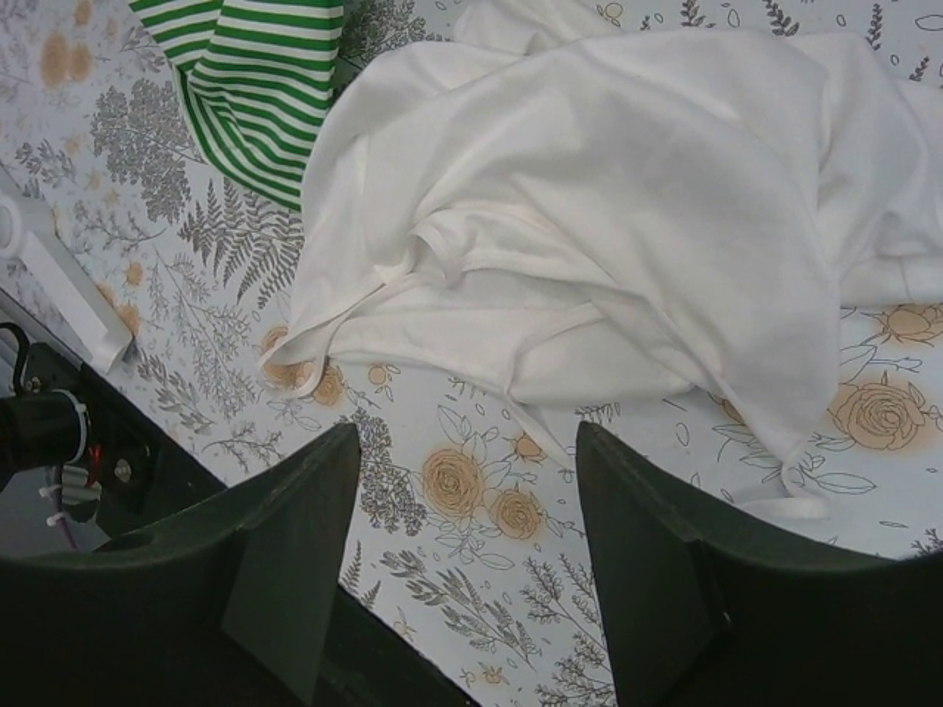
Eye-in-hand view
The cloth at (604, 217) is located 14.7 centimetres from the end effector's fingertips.
